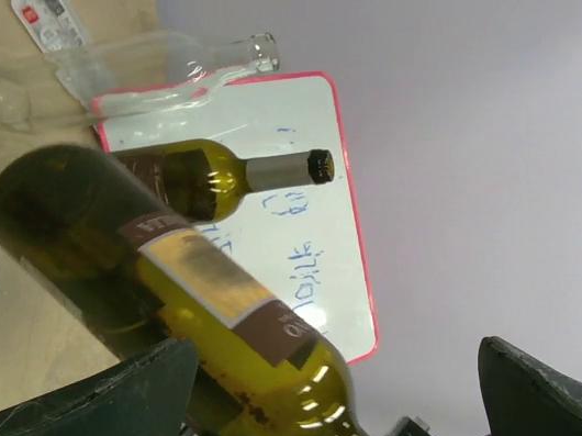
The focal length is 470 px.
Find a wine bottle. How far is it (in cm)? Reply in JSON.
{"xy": [196, 175], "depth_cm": 37.9}
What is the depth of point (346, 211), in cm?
66.9
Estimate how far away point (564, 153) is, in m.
0.687
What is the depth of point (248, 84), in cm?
58.2
